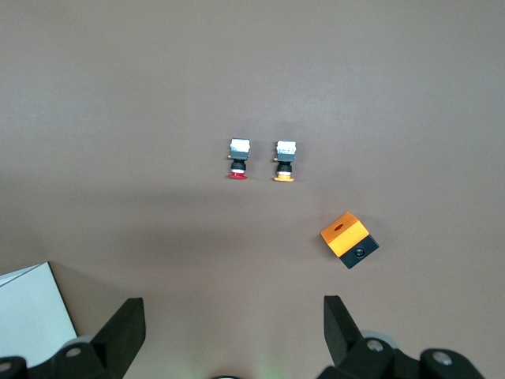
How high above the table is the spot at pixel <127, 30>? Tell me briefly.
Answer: Relative to the table, the height of the spot at pixel <127, 30> is 0 millimetres.
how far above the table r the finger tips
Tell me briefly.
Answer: To bring its tips level with the table, the hand must descend 460 millimetres.
